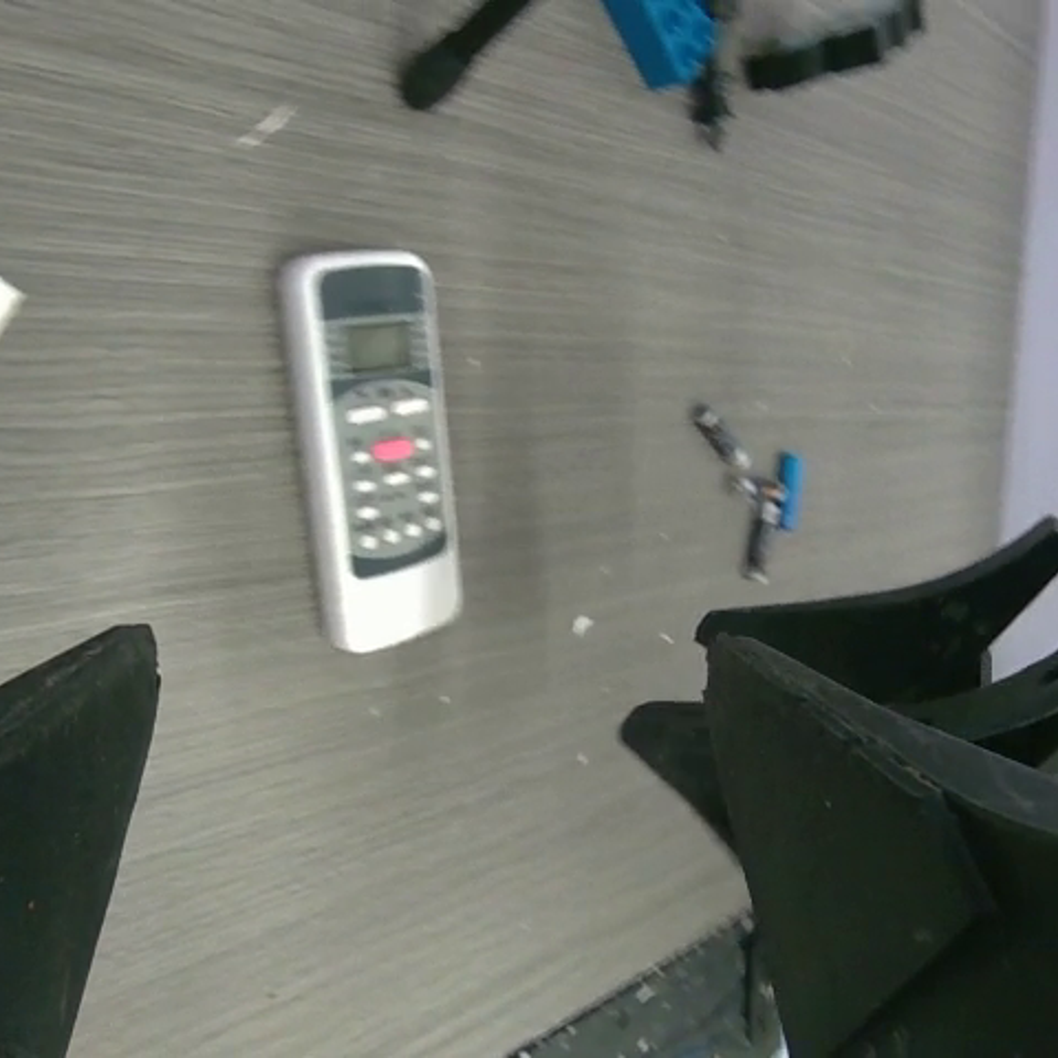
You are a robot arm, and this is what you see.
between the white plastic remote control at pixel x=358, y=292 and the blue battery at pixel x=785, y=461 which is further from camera the blue battery
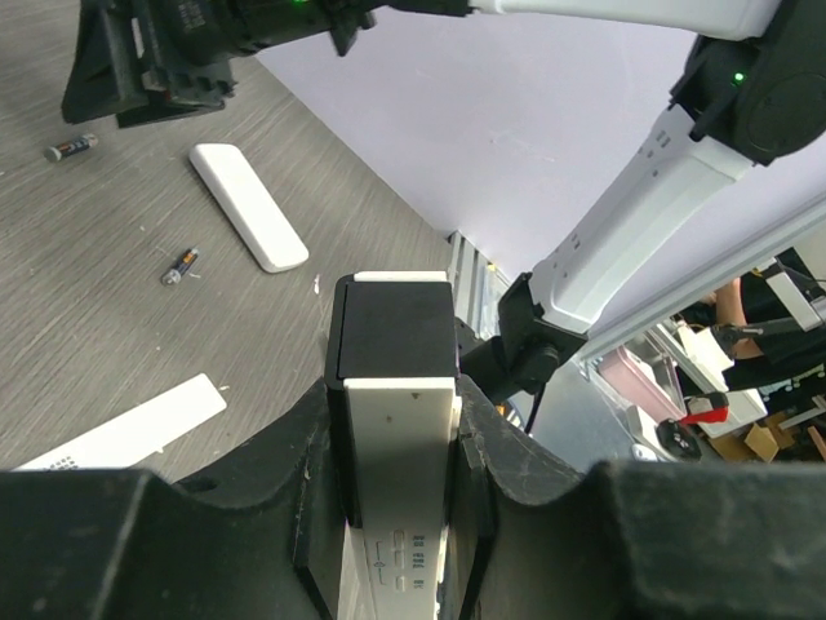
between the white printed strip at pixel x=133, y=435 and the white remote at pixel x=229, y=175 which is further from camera the white remote
